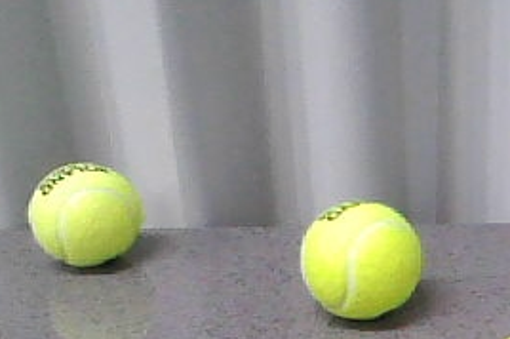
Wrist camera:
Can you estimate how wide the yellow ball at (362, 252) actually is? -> about 6.8 cm
